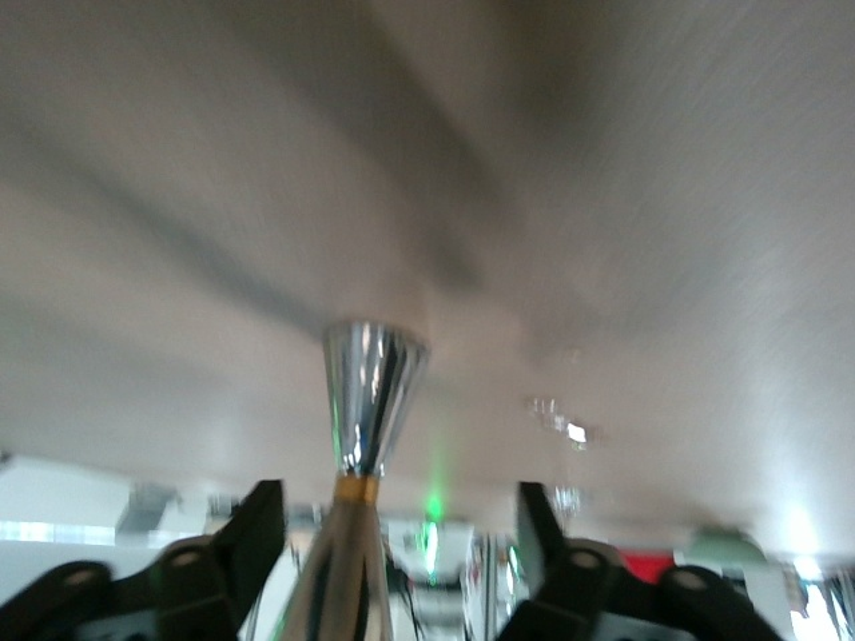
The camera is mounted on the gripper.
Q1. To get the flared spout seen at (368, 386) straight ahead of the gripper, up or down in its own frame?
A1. Up.

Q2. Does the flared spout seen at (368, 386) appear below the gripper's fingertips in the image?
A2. No.

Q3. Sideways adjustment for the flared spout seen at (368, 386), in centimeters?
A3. 1.2 cm to the left.

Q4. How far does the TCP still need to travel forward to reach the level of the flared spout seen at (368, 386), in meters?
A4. 0.017 m.

